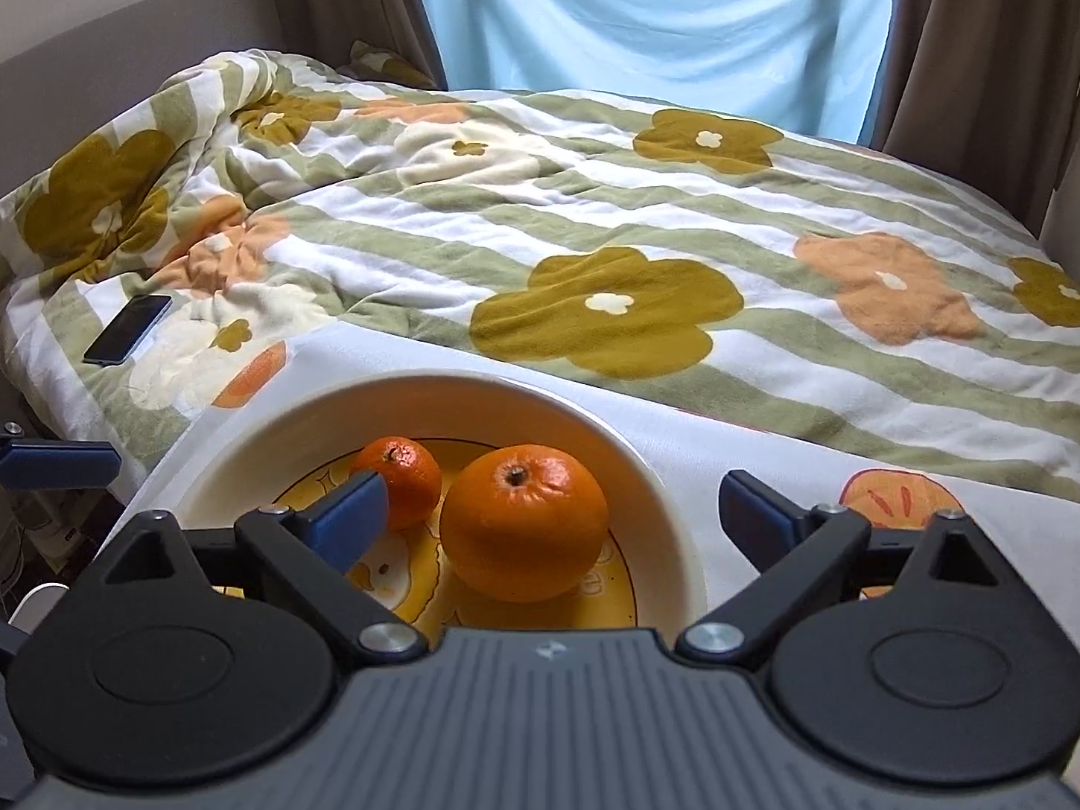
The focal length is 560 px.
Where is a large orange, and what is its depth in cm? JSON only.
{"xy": [523, 521], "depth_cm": 16.7}
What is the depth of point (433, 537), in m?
0.208
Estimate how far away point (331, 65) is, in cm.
141.1
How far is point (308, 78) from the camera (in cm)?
114.1
